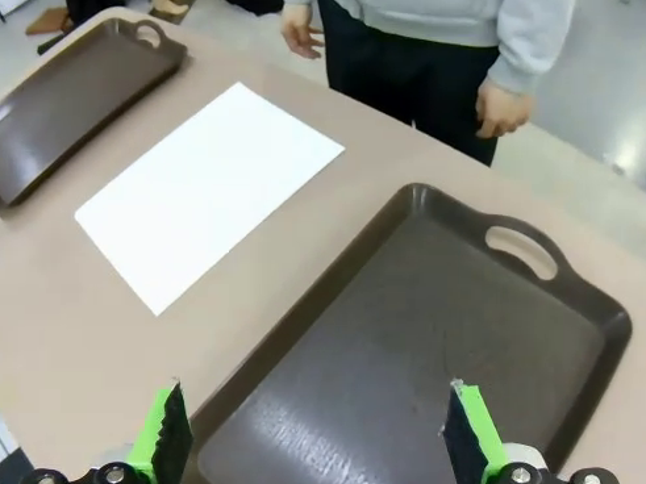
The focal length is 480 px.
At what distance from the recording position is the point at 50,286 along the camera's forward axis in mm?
520

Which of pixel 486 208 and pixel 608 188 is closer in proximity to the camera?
pixel 486 208

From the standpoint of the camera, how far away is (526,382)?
1.330 ft

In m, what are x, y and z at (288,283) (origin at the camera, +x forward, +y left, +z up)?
(0.489, 0.035, -0.043)

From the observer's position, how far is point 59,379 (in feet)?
1.490

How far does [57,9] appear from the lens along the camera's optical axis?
109.53 inches

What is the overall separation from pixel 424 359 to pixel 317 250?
0.162 metres

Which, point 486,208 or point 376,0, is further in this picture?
point 376,0

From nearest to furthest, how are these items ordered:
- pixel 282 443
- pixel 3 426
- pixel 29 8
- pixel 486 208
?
pixel 282 443
pixel 486 208
pixel 3 426
pixel 29 8

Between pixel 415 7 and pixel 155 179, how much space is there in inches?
16.86

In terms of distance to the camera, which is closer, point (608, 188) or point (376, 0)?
point (376, 0)

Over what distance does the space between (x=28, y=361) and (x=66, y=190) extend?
25.0cm

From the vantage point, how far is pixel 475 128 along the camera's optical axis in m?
0.816

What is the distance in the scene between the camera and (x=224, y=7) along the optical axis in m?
2.408

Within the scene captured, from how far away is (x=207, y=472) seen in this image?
0.388 meters

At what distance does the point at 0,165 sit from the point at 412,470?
2.437 feet

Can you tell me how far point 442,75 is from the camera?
0.717 meters

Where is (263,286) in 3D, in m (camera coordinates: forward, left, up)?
(0.491, 0.062, -0.046)

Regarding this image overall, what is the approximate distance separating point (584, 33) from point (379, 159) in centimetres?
226.3

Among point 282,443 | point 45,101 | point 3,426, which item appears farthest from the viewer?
point 45,101

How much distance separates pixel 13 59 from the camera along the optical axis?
8.420ft

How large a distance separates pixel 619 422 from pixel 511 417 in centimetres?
11.9

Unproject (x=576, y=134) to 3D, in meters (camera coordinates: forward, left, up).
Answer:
(1.725, -1.041, 0.445)
